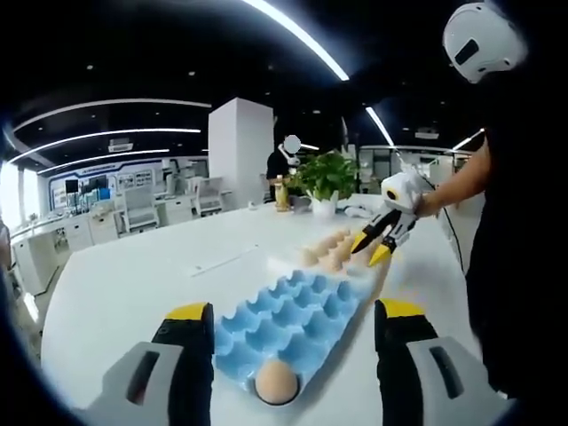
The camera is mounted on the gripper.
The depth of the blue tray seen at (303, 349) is 177 millimeters.
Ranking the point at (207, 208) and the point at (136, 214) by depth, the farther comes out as the point at (207, 208).
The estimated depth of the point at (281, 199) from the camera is 1077 millimeters.
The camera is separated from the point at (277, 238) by 647 millimeters.
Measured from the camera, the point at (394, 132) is 4087 millimeters away.
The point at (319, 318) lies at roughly 221 millimeters from the camera.
